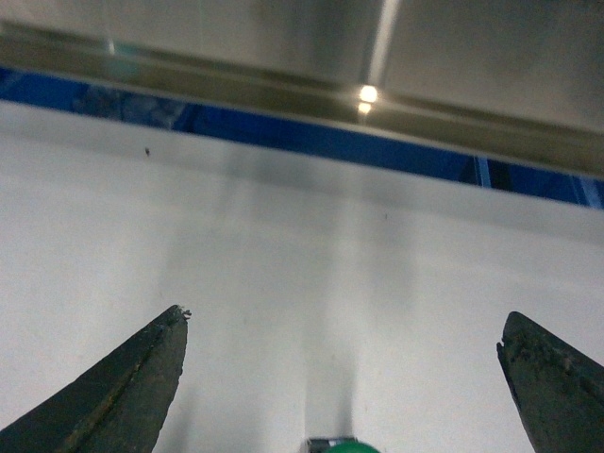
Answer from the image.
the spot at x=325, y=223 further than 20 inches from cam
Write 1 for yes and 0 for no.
0
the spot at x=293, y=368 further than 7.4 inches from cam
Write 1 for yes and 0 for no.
1
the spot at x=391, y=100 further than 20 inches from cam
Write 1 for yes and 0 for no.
0
